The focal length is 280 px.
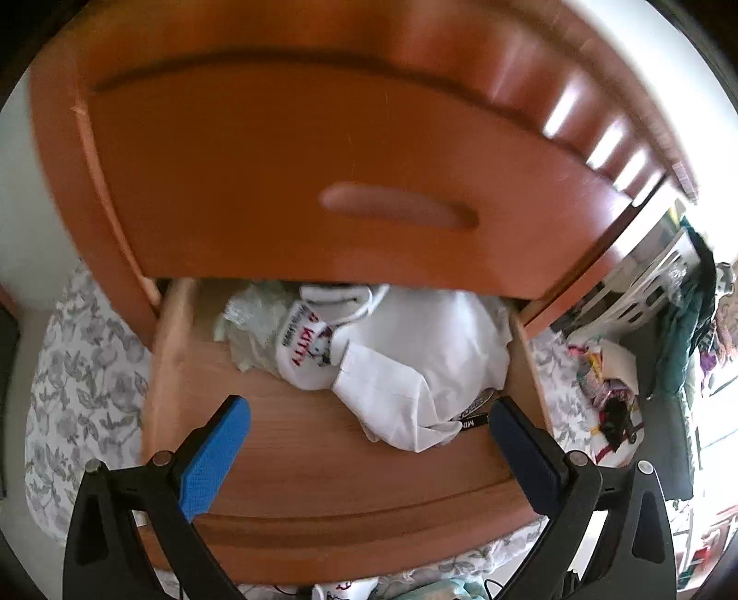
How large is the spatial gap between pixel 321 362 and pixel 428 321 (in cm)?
10.6

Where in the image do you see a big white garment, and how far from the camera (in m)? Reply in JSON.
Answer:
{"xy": [424, 365], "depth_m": 0.250}

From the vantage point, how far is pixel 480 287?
0.246m

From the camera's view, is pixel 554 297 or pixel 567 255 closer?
pixel 567 255

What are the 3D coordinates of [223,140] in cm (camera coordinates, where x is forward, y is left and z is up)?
(10.8, 7.3, 8.9)

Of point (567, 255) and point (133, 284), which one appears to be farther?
point (567, 255)

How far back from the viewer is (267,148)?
11.9cm

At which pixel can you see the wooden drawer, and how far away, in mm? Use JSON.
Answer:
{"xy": [323, 466], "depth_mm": 221}

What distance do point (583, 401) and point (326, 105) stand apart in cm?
79.1

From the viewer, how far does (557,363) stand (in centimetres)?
58.9

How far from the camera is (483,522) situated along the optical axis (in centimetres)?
16.9

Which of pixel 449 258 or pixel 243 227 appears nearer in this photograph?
pixel 243 227

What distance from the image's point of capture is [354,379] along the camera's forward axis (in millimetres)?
226

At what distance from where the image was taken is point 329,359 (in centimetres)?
25.3

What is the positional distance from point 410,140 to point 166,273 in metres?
0.199

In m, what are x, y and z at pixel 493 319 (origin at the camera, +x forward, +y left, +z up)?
(0.296, -0.141, -0.003)

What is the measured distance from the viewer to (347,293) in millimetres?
231

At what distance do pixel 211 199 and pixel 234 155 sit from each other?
33mm

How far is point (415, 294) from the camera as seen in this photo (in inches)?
10.54
